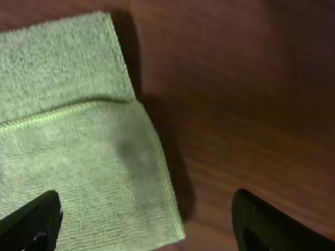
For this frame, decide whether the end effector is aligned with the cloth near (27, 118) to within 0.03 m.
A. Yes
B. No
B.
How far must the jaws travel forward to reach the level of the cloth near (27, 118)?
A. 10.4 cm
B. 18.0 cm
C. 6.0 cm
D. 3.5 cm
C.
